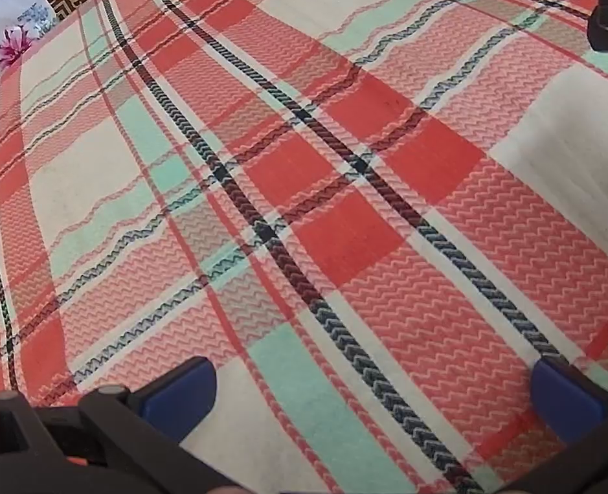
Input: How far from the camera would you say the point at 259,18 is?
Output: approximately 29.1cm
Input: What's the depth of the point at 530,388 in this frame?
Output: approximately 12.8cm
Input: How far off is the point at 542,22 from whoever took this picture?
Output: approximately 20.5cm
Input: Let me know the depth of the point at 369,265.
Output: approximately 17.3cm
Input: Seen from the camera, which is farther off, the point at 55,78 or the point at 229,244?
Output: the point at 55,78
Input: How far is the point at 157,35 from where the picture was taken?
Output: approximately 32.9cm
